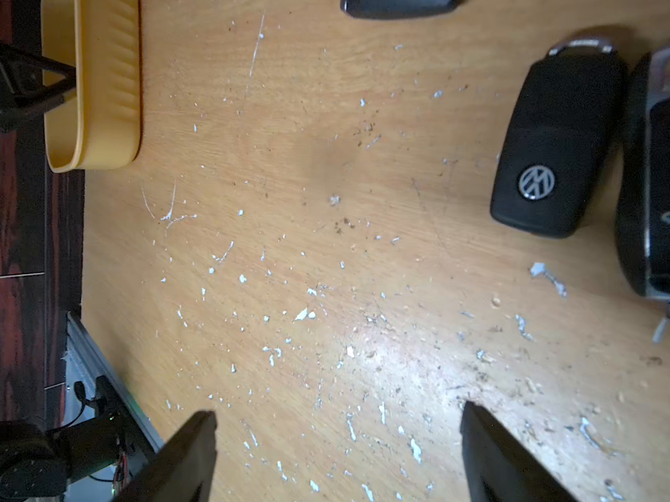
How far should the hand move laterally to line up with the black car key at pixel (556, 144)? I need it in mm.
Looks like 82 millimetres right.
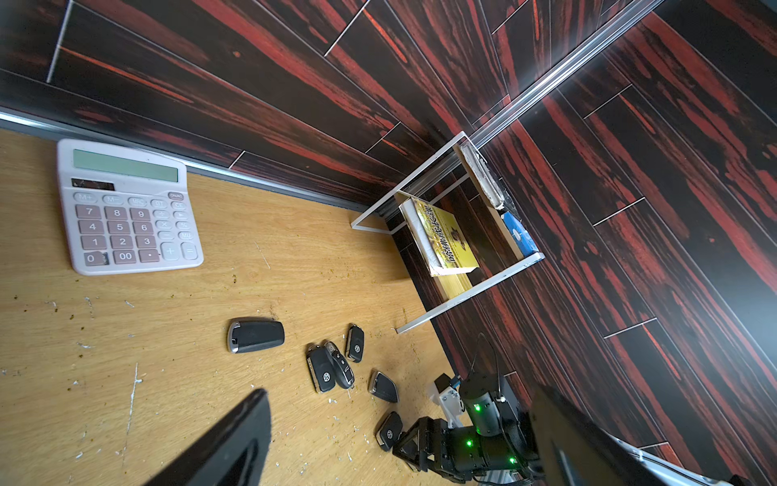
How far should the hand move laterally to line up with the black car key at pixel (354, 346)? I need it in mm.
Looks like 81 millimetres left.
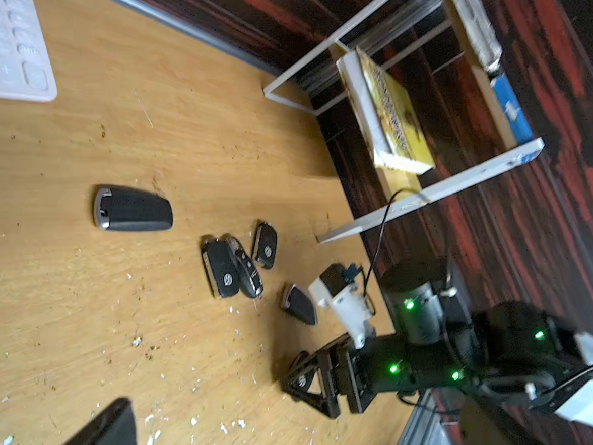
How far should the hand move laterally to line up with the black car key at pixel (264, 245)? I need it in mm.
Looks like 42 millimetres left.
